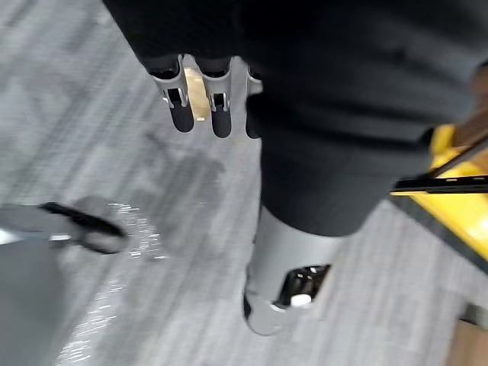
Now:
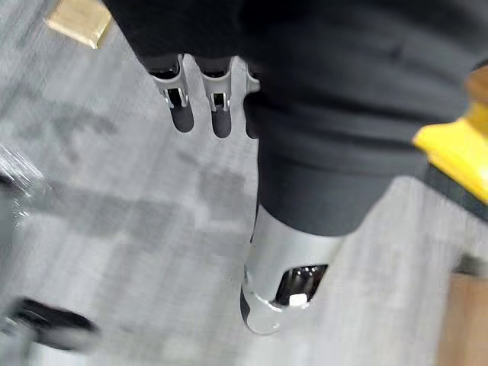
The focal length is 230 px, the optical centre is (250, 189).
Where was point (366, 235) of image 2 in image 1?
[392, 287]
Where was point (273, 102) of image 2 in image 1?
on the gripper
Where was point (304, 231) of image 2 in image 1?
on the gripper
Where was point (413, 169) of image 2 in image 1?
on the gripper
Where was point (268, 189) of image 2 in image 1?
on the gripper
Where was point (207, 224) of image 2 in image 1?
hidden
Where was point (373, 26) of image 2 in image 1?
on the gripper
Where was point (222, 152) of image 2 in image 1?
hidden
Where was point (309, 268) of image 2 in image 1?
on the gripper
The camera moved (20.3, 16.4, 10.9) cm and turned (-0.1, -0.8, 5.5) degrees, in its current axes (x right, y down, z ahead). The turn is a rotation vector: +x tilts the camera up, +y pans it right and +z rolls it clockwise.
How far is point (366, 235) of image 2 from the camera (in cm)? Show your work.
In image 1: (392, 287)
Lens distortion: small
With the camera's turn undone = (392, 287) rotated by (0.1, 0.8, -5.5) degrees = (405, 273)
Shift in x = 405 − 366 = 39 px
Pixels from centre = 405 − 250 = 155 px
Depth = (focal length × move right − pixels from centre × move ahead) ÷ shift = (230 × 20.3 − 155 × 10.9) ÷ 39 = (4669 − 1689.5) ÷ 39 = 2979.5 ÷ 39 = 76.4 cm
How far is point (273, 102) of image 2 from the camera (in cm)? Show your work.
In image 1: it moves with the camera, so can't triangulate
Depth by eye ≈ 6.5 cm
